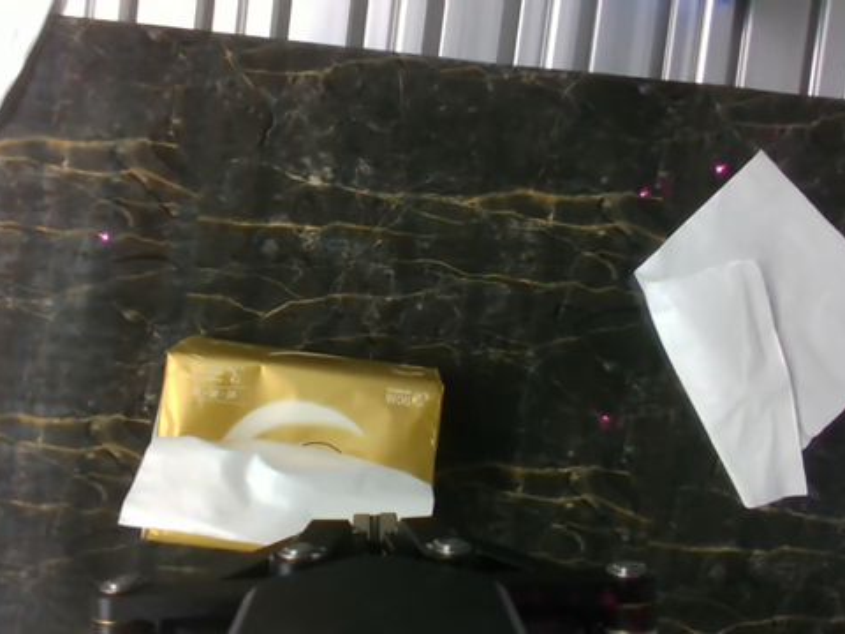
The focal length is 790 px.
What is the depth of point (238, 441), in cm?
36.4
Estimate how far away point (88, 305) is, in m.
0.42
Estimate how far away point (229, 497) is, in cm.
33.1
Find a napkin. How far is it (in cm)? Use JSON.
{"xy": [757, 240], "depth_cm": 42.3}
